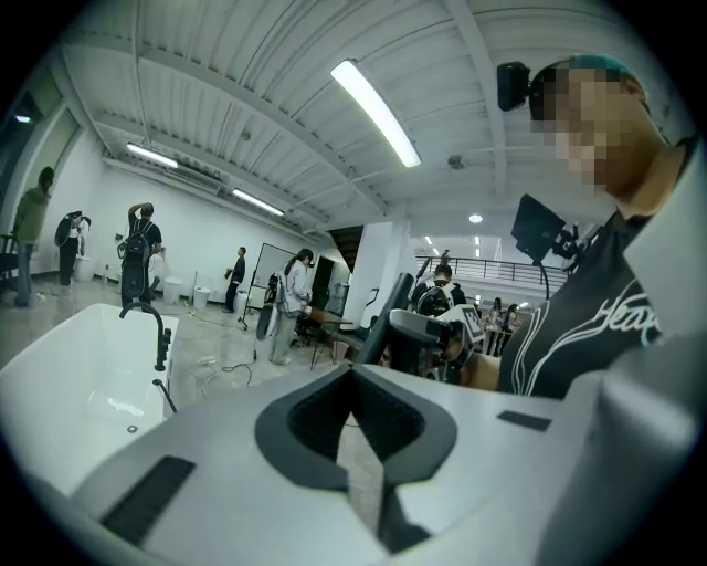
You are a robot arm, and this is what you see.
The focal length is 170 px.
Point (386, 142) has a depth from the camera of 1.54 meters.
Of point (468, 315) and point (245, 291), the camera is farther from point (245, 291).
When point (218, 226) and point (473, 215) are compared by camera distance, the farther is point (218, 226).
Relative to the camera, point (282, 165) sits at a depth of 2.26 meters.
The estimated distance from point (245, 291) to point (218, 226) is 1.81 meters.
Point (391, 216) is at a depth of 2.78 meters.
Measured in 3D, the distance from point (468, 315) to point (282, 165) is 3.11 meters.
